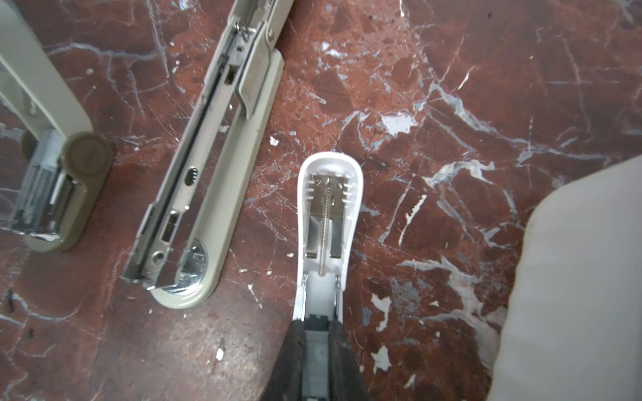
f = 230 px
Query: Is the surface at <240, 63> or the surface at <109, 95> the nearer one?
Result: the surface at <240, 63>
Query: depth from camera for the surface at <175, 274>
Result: 10.3 centimeters
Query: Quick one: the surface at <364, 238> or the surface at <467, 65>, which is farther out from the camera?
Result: the surface at <467, 65>
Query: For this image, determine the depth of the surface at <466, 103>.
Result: 14.3 centimeters
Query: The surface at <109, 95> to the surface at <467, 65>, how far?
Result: 23.8 centimeters
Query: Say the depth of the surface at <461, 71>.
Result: 14.8 centimeters
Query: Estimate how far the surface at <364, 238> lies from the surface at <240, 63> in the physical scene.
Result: 11.2 centimeters
